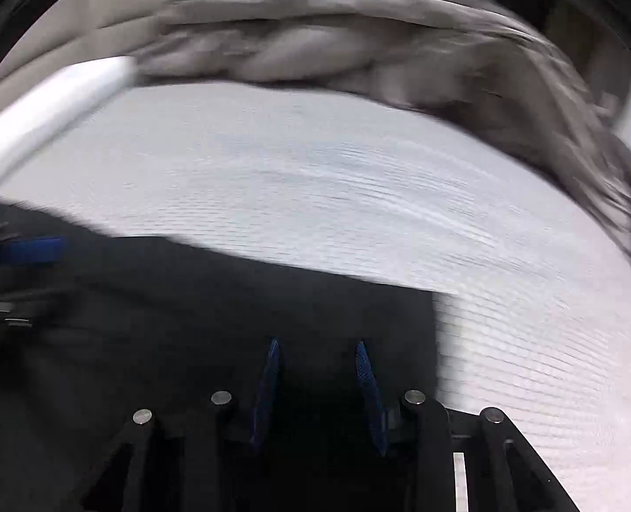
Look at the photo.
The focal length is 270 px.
What's the camera's distance to point column 180, row 90?
[A] 4.3in [B] 14.6in [C] 7.9in [D] 2.3in
[B] 14.6in

How far is point column 353, row 114 from where the picture was taken?
[A] 19.2in [B] 13.4in
[B] 13.4in

How far from the camera would you say point column 308, row 53 is?
[A] 13.4in [B] 7.3in
[A] 13.4in

Which is farther out, point column 145, row 340 or point column 166, row 241?
[A] point column 145, row 340 [B] point column 166, row 241
[B] point column 166, row 241

Estimate the distance between the camera and point column 249, row 53.
[A] 13.8in [B] 1.6in [C] 3.2in [D] 6.7in
[A] 13.8in

how far away is point column 169, row 254 from the camera in this shot
[A] 12.6in [B] 6.9in
[B] 6.9in

